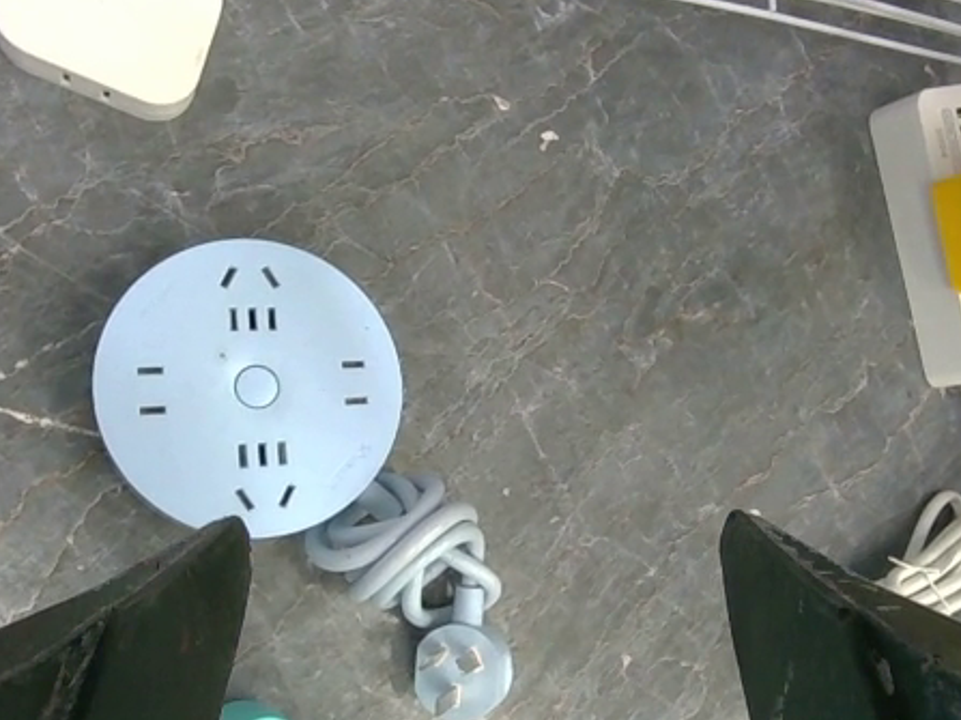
left or right: which way does the plug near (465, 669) go to reach the white power strip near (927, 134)?
=> Right.
With respect to the image's vertical axis, is the white power strip displaced down or up from the plug?
=> Up.
